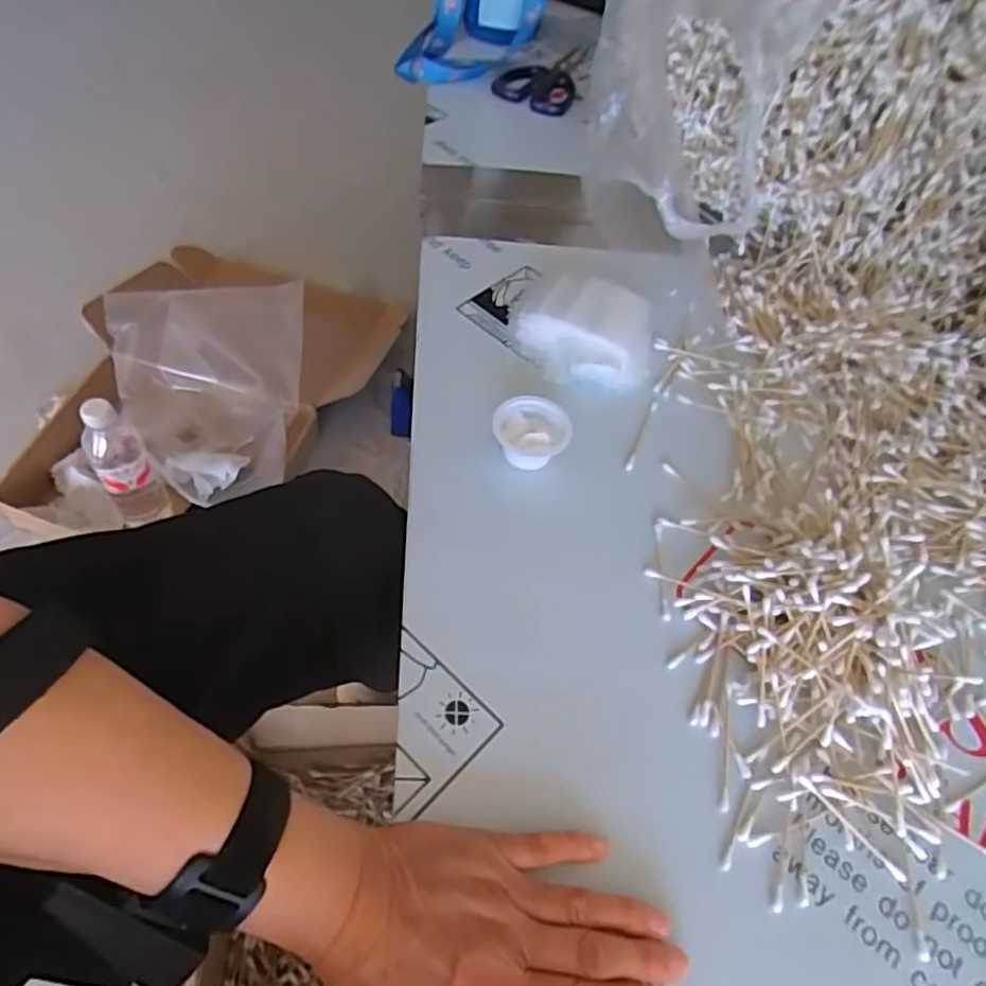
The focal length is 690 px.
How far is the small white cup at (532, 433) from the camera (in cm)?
49.1
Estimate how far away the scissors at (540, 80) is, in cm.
81.9
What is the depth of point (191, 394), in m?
0.923
